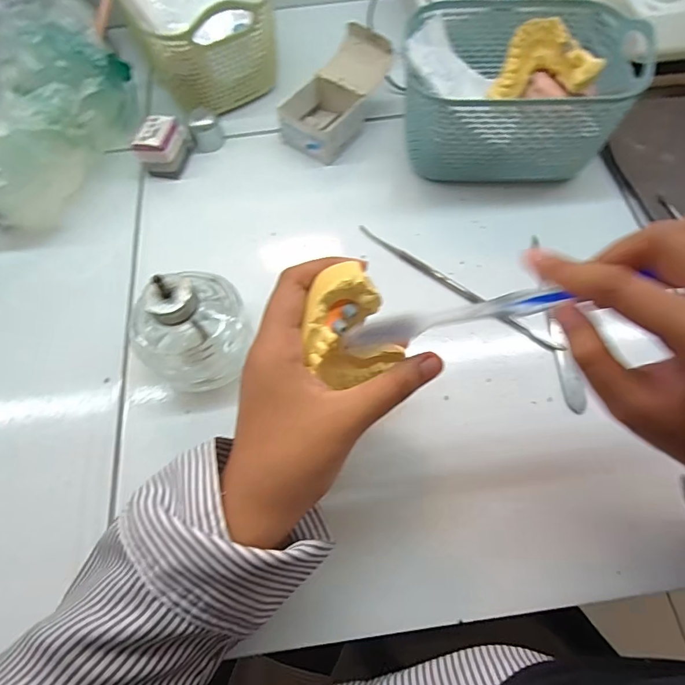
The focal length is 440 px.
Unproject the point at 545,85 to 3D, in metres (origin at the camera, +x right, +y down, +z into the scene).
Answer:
(0.157, -0.198, 0.342)

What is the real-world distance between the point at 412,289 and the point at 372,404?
0.485ft

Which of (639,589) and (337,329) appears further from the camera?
(639,589)

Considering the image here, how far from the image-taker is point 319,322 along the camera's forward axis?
8.68 inches

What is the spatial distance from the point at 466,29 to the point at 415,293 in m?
0.30

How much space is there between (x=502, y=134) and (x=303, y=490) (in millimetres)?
283

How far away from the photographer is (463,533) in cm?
26.7

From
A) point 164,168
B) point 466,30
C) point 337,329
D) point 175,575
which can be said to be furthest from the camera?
point 466,30

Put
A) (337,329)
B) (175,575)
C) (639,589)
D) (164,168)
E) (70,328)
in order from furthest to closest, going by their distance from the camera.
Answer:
(70,328), (164,168), (639,589), (337,329), (175,575)

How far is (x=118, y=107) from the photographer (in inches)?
14.83

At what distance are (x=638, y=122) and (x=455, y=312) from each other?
1.054 ft

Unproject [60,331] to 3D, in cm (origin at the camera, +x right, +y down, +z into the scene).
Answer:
(-35.8, -1.4, 56.4)

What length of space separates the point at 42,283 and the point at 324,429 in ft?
1.61

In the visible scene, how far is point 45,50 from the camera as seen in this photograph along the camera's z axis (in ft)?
1.06

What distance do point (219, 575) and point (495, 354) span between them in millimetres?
218

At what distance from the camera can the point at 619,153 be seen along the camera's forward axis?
380 millimetres

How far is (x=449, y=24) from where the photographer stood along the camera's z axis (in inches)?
17.25

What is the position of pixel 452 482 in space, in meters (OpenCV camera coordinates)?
(0.069, 0.088, 0.279)

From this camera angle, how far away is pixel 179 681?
0.20 m

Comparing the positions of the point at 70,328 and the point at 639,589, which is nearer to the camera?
the point at 639,589

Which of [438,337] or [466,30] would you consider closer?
[438,337]

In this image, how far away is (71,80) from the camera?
1.104ft

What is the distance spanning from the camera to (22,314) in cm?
52.4
